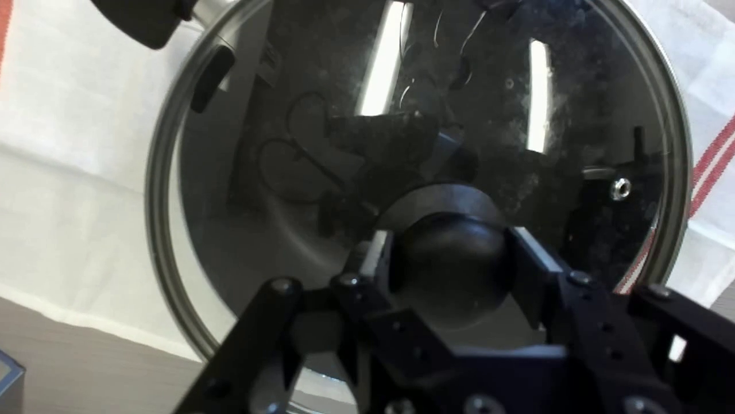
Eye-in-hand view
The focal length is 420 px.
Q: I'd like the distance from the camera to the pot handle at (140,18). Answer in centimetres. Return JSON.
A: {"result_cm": 17.6}
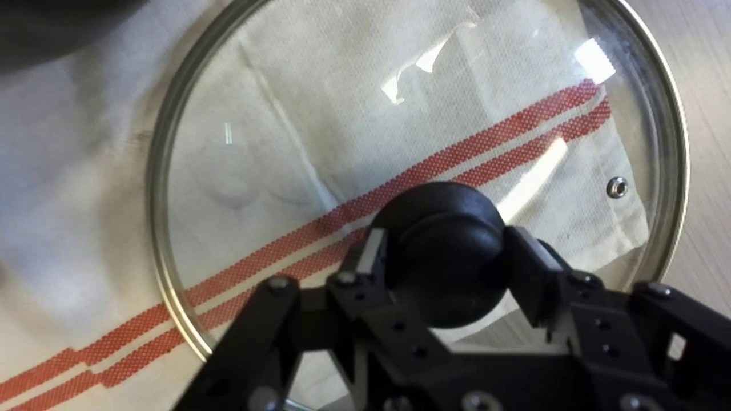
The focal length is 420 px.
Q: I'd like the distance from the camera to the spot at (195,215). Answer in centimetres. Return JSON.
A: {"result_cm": 19.3}
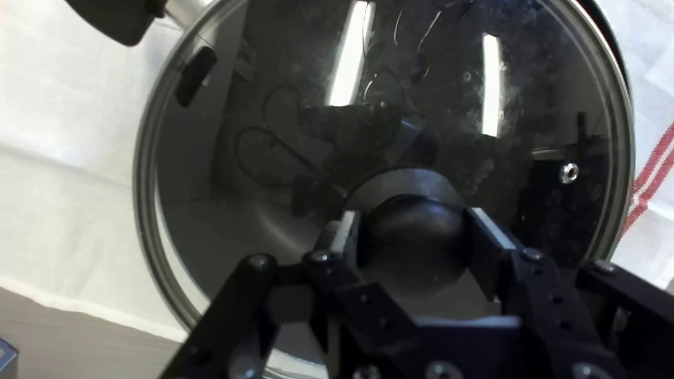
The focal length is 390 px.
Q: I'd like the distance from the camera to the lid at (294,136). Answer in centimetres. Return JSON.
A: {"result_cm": 19.0}
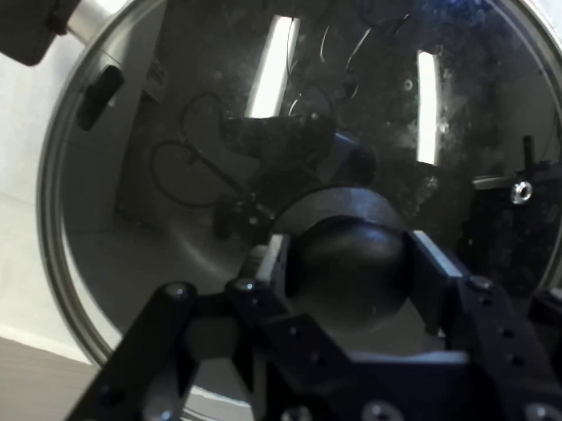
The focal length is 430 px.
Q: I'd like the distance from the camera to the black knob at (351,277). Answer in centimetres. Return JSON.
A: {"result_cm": 15.2}
